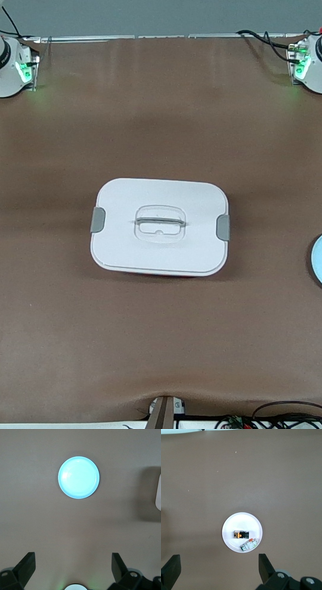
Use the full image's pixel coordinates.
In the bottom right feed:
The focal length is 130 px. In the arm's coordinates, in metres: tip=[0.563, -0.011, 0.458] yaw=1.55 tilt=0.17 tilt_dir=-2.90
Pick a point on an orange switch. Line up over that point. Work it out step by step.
Orange switch: at (241, 534)
Where the gripper would land: (229, 525)
Offset right in the picture ≈ 0.053 m
Offset up in the picture ≈ -0.039 m
Picture right, in the arm's axes = (cos(yaw), sin(yaw)) = (cos(1.55), sin(1.55)) = (0.021, 1.000)
Picture up, in the arm's axes = (-sin(yaw), cos(yaw)) = (-1.000, 0.021)
Move = offset right * picture right + offset up * picture up = 0.053 * (0.021, 1.000) + (-0.039) * (-1.000, 0.021) = (0.040, 0.052) m
Target = tip + move = (0.563, -0.011) + (0.040, 0.052) = (0.603, 0.041) m
Length of the move = sqrt(0.040^2 + 0.052^2) = 0.066 m
Lined up already (within 0.02 m)? 0.066 >= 0.02, so no
